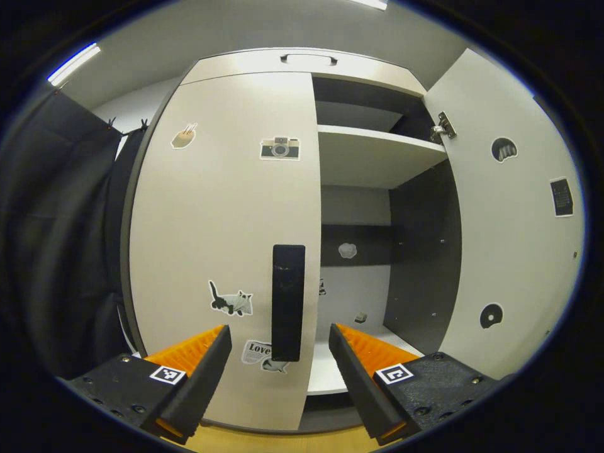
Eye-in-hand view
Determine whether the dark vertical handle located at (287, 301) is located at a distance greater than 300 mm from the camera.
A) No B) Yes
A
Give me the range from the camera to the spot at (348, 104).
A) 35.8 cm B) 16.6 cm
A
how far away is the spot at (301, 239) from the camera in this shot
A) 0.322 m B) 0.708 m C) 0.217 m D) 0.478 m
C
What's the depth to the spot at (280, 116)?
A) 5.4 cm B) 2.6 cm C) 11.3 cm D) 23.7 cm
D
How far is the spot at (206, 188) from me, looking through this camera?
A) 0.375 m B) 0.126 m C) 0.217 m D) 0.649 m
C
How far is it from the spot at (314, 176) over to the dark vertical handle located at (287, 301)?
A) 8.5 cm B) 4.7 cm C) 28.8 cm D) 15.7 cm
D
